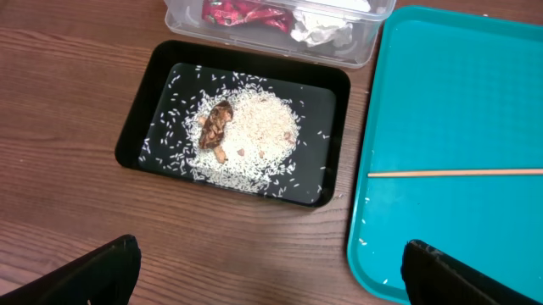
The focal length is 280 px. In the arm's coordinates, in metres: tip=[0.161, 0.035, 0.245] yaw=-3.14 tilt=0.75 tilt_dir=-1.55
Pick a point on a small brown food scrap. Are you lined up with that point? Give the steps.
Small brown food scrap: pixel (221, 114)
Going straight down, the gripper lands at: (274, 241)
Offset right in the image ≈ -0.072 m
Offset up in the image ≈ 0.160 m
Image right, in the arm's axes = (cos(yaw), sin(yaw)) = (cos(-3.14), sin(-3.14)) = (-1.000, -0.002)
Image up, in the arm's axes = (-sin(yaw), cos(yaw)) = (0.002, -1.000)
Move = offset right × image right + offset up × image up = -0.072 × (-1.000, -0.002) + 0.160 × (0.002, -1.000) = (0.072, -0.160) m
Target = tip + move = (0.161, 0.035) + (0.072, -0.160) = (0.233, -0.125) m
Distance to move = √(0.072² + (-0.160)²) = 0.175 m
Lined up (within 0.02 m)? 0.175 ≥ 0.02, so no
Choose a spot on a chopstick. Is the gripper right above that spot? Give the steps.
Chopstick: pixel (523, 170)
Going straight down, the gripper lands at: (274, 241)
Offset right in the image ≈ 0.319 m
Offset up in the image ≈ 0.089 m
Image right, in the arm's axes = (cos(yaw), sin(yaw)) = (cos(-3.14), sin(-3.14)) = (-1.000, -0.002)
Image up, in the arm's axes = (-sin(yaw), cos(yaw)) = (0.002, -1.000)
Move = offset right × image right + offset up × image up = 0.319 × (-1.000, -0.002) + 0.089 × (0.002, -1.000) = (-0.319, -0.090) m
Target = tip + move = (0.161, 0.035) + (-0.319, -0.090) = (-0.158, -0.055) m
Distance to move = √((-0.319)² + (-0.090)²) = 0.331 m
Lined up (within 0.02 m)? 0.331 ≥ 0.02, so no
